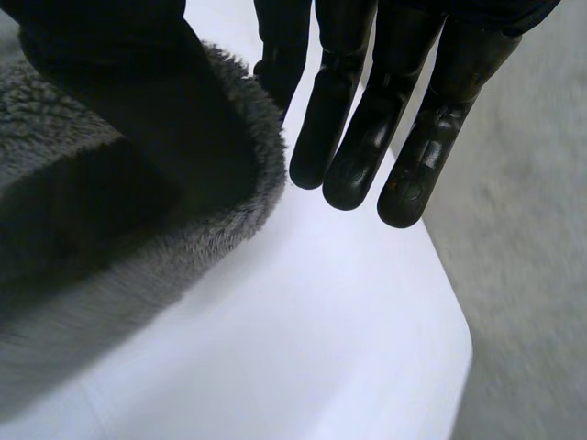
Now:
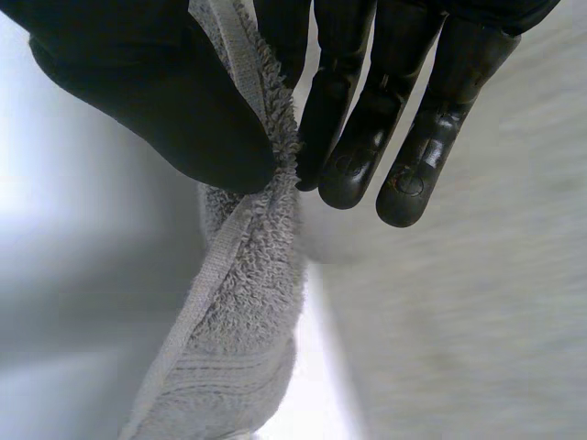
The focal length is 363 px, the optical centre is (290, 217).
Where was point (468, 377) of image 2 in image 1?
[550, 181]
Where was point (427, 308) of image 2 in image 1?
[503, 120]
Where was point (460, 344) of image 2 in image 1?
[542, 149]
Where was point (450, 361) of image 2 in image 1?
[530, 169]
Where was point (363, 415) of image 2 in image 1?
[440, 237]
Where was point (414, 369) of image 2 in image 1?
[490, 185]
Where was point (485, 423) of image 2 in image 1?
[569, 221]
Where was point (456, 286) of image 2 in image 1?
[536, 88]
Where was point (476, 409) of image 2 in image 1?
[559, 210]
